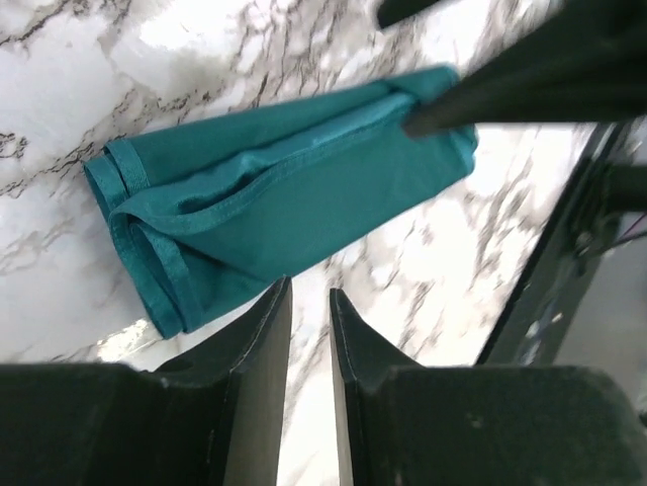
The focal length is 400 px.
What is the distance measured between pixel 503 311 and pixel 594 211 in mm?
206

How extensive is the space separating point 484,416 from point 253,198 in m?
0.156

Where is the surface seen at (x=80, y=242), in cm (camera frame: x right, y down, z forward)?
(-10.4, -0.2, 16.6)

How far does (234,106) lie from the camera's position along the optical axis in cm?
20.0

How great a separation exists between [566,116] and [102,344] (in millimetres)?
207

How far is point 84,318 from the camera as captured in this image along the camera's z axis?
0.170 m

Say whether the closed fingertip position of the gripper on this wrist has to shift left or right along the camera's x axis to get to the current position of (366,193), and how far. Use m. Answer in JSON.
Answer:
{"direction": "right", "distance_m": 0.031}

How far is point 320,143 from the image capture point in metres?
0.211

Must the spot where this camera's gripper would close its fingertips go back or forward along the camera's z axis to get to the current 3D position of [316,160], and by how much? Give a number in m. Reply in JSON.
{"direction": "forward", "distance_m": 0.063}

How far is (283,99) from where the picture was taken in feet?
0.710

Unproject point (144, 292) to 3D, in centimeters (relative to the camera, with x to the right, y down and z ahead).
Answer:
(-7.5, 1.8, 16.1)

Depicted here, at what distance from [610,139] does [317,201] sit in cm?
46.9

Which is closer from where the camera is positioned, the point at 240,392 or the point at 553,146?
the point at 240,392

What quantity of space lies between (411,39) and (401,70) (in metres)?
0.024

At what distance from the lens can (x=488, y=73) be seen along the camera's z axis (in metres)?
0.116

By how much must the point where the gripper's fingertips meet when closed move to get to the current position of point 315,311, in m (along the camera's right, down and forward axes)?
(0.000, 0.021, 0.097)

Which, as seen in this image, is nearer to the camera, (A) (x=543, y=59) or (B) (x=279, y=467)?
(A) (x=543, y=59)

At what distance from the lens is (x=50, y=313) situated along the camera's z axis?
0.162 m

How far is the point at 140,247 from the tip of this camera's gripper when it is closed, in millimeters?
71

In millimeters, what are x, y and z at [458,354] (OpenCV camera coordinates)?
(117, 94, 348)

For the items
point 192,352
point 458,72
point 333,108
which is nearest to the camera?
point 192,352

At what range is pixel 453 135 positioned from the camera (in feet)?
0.908

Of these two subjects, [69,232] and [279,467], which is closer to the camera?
[69,232]

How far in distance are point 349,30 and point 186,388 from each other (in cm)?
24.6

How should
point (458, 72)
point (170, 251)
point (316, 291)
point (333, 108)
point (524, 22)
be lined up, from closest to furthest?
point (170, 251)
point (333, 108)
point (316, 291)
point (458, 72)
point (524, 22)

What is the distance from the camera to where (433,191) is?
0.908ft

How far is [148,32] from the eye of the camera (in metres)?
0.173
